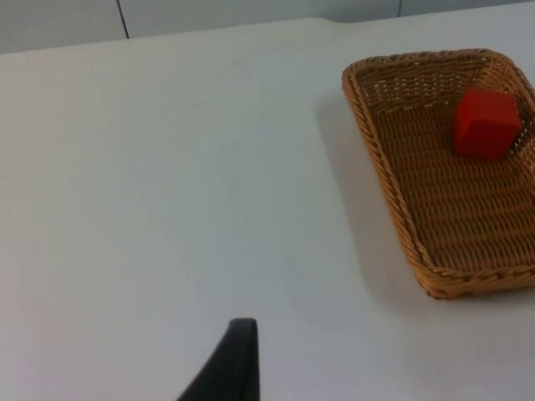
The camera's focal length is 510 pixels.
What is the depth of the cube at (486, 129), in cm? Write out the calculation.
True span ≈ 7.2 cm
Endpoints: (482, 158), (492, 90)
Apparent span = √((492 − 482)² + (158 − 90)²) = 69 px
Distance = focal length × true span ÷ apparent span = 510 × 7.2 ÷ 69 = 53.2 cm
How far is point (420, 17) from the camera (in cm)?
77.2
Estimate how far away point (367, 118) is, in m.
0.525
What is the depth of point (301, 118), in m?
0.629
